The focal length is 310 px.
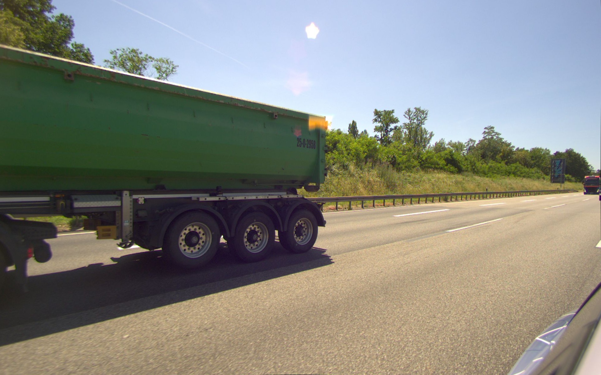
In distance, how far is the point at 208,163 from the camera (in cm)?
571

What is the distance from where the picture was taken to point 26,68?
396 centimetres

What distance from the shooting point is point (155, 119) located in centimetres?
492

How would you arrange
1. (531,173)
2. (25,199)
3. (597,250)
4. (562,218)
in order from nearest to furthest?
(25,199) < (597,250) < (562,218) < (531,173)

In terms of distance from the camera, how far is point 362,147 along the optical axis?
31947 millimetres

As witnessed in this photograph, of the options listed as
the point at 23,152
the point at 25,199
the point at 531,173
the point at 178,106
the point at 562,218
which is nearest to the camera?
the point at 23,152

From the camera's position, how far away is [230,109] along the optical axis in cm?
590

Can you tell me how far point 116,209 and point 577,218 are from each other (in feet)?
56.7

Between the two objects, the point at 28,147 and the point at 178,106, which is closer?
the point at 28,147

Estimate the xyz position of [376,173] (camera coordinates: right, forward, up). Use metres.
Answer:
(7.36, 28.53, 0.89)

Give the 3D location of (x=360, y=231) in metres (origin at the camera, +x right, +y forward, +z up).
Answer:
(2.07, 10.05, -1.47)

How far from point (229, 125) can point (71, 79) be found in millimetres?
2447

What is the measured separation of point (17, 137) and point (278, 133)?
417cm

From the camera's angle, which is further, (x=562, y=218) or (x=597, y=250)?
(x=562, y=218)

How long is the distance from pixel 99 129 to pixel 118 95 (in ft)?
1.92

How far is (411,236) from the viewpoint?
29.9ft

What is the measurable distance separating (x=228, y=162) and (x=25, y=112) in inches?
118

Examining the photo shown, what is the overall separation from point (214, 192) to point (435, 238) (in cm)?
622

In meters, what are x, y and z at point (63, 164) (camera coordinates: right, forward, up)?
(-3.25, 4.33, 0.26)

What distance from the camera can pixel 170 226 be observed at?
19.2 ft

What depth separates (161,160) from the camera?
5138 mm

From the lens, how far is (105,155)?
4611mm
